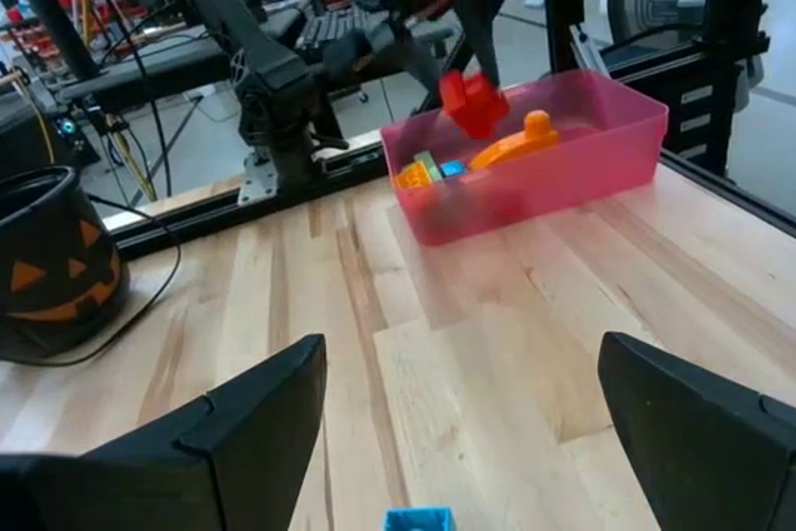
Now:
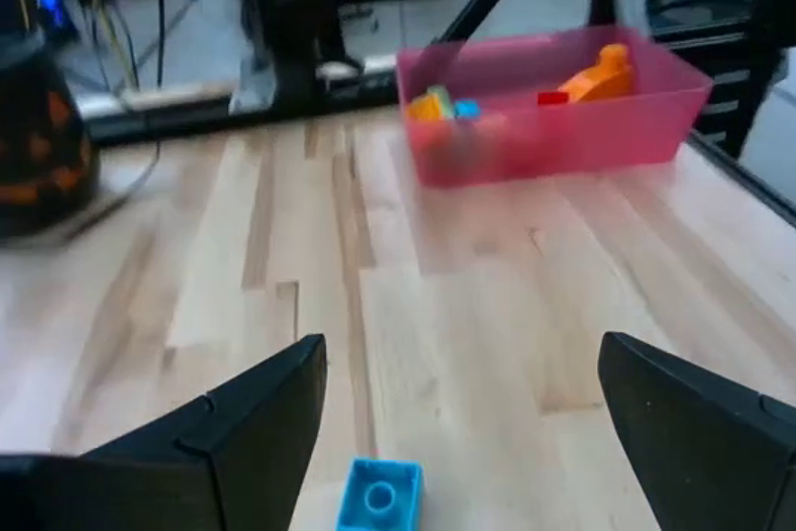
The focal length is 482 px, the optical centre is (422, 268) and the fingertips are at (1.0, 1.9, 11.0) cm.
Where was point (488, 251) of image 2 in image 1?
[489, 296]
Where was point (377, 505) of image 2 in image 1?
out of view
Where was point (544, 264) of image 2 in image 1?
[543, 300]
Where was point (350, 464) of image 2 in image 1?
[384, 517]
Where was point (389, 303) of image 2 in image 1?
[404, 361]
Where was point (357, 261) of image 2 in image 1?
[371, 326]
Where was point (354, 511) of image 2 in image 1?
out of view
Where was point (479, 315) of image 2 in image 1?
[489, 358]
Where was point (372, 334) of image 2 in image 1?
[392, 393]
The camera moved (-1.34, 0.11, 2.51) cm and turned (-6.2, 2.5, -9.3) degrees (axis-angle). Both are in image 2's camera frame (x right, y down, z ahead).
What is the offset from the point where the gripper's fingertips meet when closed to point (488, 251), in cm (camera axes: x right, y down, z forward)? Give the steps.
Match in image 1: (489, 296)
Lens distortion: small
Without the rotation = (489, 296) rotated by (6.2, -2.5, 9.3) degrees = (467, 253)
Shift in x = 467 − 488 = -21 px
Pixels from centre = 467 − 422 = 45 px
Depth = (focal length × move right − pixels from centre × move ahead) / shift = (482 × (-1.34) − 45 × 2.51) / (-21) = (-645.88 − 112.95) / (-21) = -758.83 / (-21) = 36.1 cm
Right of the camera = (x − centre x) × depth / focal length = (488 − 422) × 36.1 / 482 = 4.9 cm
Down from the camera = (y − centre y) × depth / focal length = (251 − 268) × 36.1 / 482 = -1.3 cm
From the fingertips = (right, down, depth) − fingertips = (4.9, -1.3, 36.1) − (1.0, 1.9, 11.0) = (3.9, -3.2, 25.1) cm
Between the fingers? no
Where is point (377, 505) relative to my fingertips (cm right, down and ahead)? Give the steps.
Match in image 1: out of view, so can't triangulate
Depth by eye ≈ 20.5 cm
Right of the camera = (x − centre x) × depth / focal length = (377 − 422) × 20.5 / 482 = -1.9 cm
Down from the camera = (y − centre y) × depth / focal length = (505 − 268) × 20.5 / 482 = 10.1 cm
From the fingertips = (right, down, depth) − fingertips = (-1.9, 10.1, 20.5) − (1.0, 1.9, 11.0) = (-2.9, 8.2, 9.5) cm
Between the fingers? no
